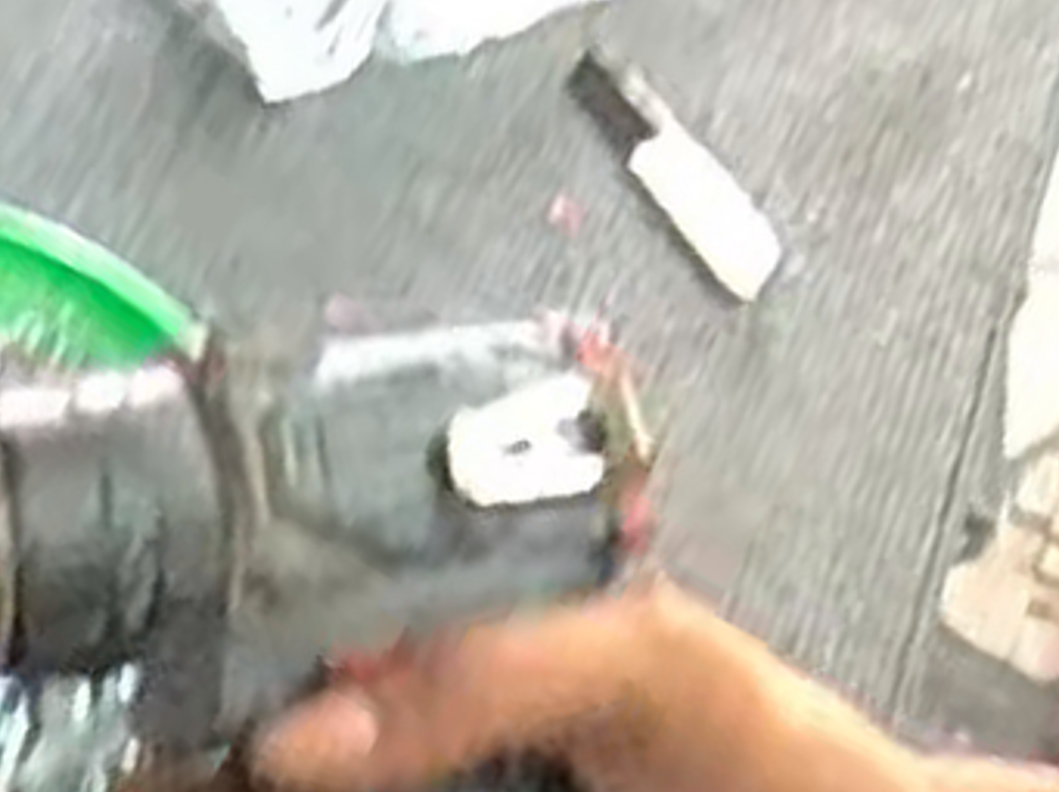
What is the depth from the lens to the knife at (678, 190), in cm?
72.6
